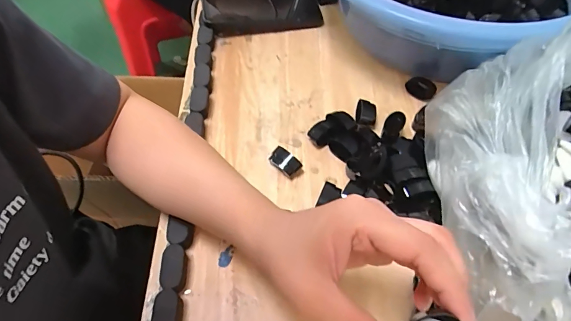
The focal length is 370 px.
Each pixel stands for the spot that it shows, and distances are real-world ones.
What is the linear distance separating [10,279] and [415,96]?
417 mm

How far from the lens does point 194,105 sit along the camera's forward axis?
409 millimetres

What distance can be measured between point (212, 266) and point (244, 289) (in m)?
0.035

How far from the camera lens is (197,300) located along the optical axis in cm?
30.5

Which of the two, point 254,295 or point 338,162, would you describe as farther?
point 338,162

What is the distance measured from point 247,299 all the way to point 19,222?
0.571 feet

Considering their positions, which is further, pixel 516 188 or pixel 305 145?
pixel 305 145

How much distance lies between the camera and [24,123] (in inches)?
10.19

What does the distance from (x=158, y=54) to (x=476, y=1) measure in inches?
49.66

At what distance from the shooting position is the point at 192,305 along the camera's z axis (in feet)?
0.995

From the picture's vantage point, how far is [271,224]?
0.231 meters

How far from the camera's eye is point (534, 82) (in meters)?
0.263

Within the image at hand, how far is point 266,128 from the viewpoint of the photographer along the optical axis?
0.409 m

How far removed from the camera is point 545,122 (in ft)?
0.790

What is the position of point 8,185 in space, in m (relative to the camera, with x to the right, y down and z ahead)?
(-0.179, 0.016, 0.238)

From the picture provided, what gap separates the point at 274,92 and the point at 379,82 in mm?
129

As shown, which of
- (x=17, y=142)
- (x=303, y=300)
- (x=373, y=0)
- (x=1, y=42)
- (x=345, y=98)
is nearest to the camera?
(x=303, y=300)

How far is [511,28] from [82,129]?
0.395 meters

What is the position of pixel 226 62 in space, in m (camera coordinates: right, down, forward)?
(-0.075, -0.125, 0.473)

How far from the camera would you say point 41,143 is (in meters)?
0.282

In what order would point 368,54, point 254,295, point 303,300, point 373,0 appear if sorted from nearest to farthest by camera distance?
point 303,300, point 254,295, point 373,0, point 368,54

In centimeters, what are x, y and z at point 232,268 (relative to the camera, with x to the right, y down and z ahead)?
(-4.6, 9.4, 32.0)

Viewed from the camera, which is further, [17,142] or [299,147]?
[299,147]
